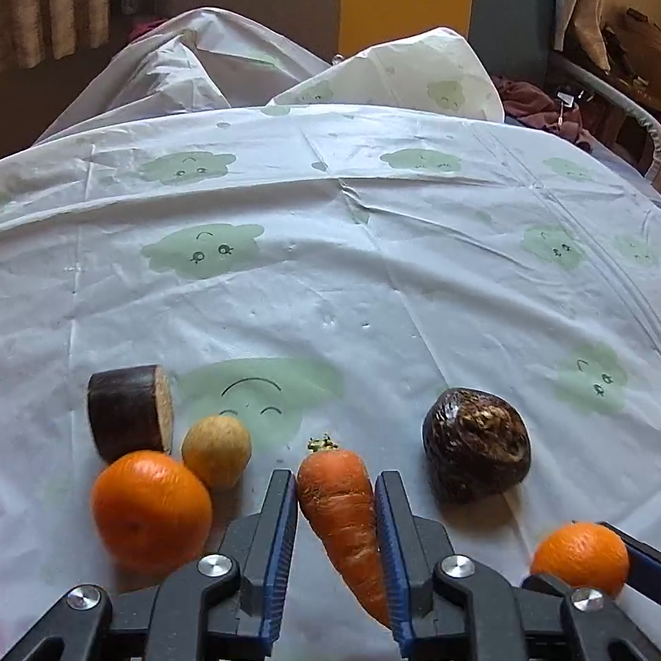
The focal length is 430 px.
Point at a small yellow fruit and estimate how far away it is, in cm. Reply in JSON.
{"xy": [216, 446], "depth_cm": 14.4}
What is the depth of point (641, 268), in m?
0.290
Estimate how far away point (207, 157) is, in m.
0.277
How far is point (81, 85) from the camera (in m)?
0.672
